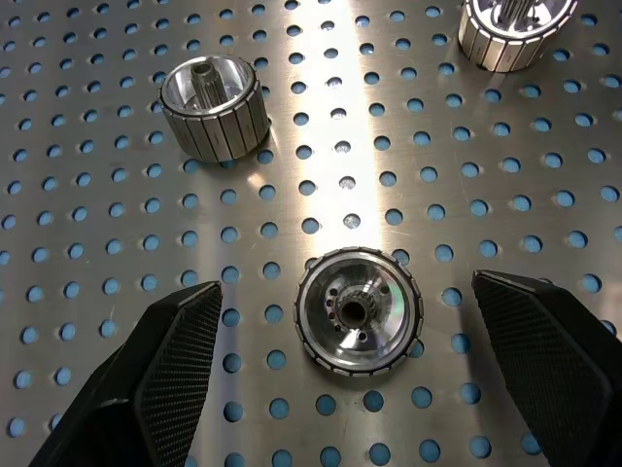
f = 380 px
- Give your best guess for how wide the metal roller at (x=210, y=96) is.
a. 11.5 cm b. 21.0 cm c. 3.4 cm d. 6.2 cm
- c. 3.4 cm
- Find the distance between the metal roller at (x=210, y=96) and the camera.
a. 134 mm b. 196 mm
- a. 134 mm
